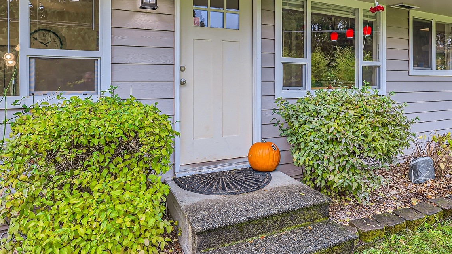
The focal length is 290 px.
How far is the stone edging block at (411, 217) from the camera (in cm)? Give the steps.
Opposite edges: (398, 209), (416, 229)
Real size: about 23.4 cm
Size in the image = sqrt((416 - 398)^2 + (229 - 209)^2) = 27 px
Distance = focal length * real size / size in the image = 290 * 23.4 / 27 = 251.3 cm
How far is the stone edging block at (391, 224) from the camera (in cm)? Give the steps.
Opposite edges: (374, 219), (403, 219)
Real size: about 24.7 cm
Size in the image = 403 - 374 = 29 px
Distance = focal length * real size / size in the image = 290 * 24.7 / 29 = 247.0 cm
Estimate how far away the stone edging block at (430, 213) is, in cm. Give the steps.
Opposite edges: (421, 202), (439, 220)
Real size: about 23.3 cm
Size in the image = sqrt((439 - 421)^2 + (220 - 202)^2) = 25 px
Distance = focal length * real size / size in the image = 290 * 23.3 / 25 = 270.3 cm
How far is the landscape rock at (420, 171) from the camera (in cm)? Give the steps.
Opposite edges: (421, 157), (421, 183)
Real size: about 30.2 cm
Size in the image = 183 - 157 = 26 px
Distance = focal length * real size / size in the image = 290 * 30.2 / 26 = 336.8 cm
